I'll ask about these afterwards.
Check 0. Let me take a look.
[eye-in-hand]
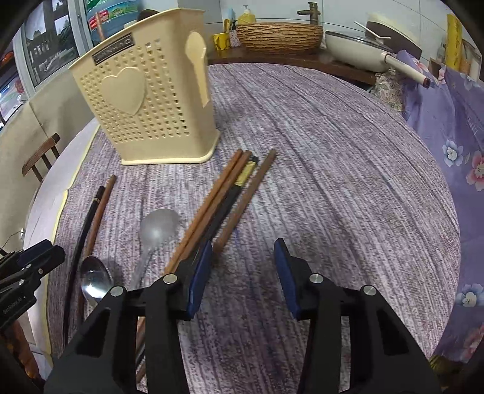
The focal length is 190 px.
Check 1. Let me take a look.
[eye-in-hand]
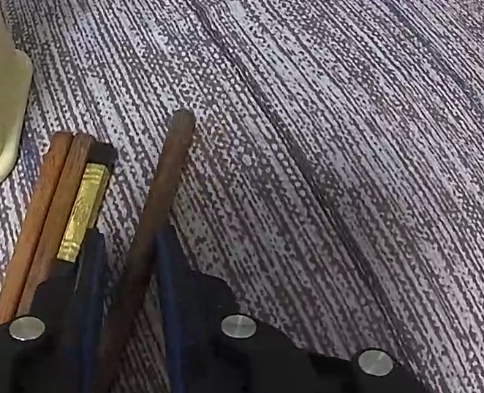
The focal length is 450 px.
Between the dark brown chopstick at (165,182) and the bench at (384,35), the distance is 11 cm.
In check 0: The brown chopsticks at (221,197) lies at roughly 16 cm from the camera.
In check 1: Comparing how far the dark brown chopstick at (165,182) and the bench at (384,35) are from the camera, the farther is the bench.
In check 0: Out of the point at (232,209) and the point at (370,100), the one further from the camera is the point at (370,100).
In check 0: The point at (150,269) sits 13 cm from the camera.
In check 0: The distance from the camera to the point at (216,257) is 13 cm.
